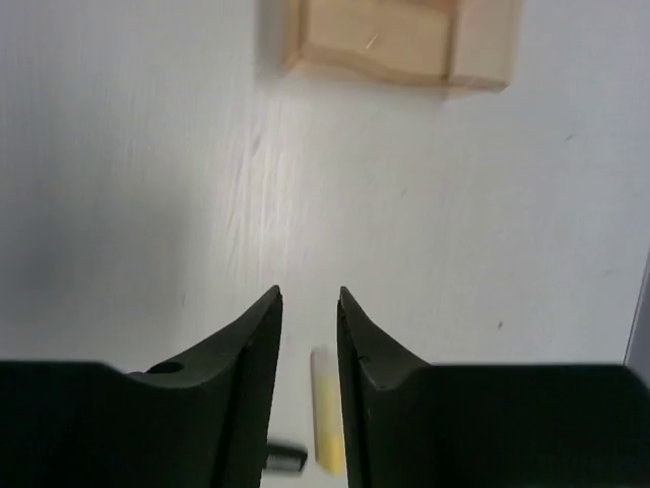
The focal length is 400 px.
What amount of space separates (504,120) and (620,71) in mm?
160

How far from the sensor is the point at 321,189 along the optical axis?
331 millimetres

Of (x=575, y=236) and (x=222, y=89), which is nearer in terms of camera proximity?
(x=222, y=89)

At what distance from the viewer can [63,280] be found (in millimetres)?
277

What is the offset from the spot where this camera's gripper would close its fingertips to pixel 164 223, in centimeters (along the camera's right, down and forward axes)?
(-11.3, -3.6, 14.4)

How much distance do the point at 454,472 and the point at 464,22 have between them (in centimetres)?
38.8

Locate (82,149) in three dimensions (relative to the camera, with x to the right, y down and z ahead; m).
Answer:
(-0.165, -0.068, 0.268)

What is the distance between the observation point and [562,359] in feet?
1.53

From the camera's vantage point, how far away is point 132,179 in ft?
0.92

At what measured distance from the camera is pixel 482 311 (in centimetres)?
41.2

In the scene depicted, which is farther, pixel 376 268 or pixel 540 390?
pixel 376 268

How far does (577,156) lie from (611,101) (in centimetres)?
7.2

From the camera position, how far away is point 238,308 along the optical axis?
1.062ft

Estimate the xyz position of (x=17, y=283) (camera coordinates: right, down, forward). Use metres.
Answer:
(-0.210, 0.022, 0.268)

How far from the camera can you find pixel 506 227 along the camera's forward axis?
0.40 m

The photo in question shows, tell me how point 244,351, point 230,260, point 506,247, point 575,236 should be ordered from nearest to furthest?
point 244,351, point 230,260, point 506,247, point 575,236

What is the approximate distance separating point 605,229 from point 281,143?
38.9 centimetres

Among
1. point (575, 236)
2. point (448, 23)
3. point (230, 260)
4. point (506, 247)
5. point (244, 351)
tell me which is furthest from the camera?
point (575, 236)

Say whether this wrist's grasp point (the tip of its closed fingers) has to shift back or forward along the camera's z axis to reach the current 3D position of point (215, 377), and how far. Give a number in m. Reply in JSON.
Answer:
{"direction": "back", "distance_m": 0.081}

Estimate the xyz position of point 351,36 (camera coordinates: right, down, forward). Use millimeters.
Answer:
(21, -172, 317)

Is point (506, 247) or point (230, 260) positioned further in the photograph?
point (506, 247)

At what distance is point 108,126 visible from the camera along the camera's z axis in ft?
0.89

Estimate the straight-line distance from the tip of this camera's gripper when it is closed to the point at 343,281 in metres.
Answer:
0.20

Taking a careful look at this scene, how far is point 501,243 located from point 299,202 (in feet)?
0.72

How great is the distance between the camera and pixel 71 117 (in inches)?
10.34

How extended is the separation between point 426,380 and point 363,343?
5.9cm

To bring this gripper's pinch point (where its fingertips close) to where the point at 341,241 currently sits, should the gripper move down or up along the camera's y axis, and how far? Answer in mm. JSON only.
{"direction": "up", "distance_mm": 24}
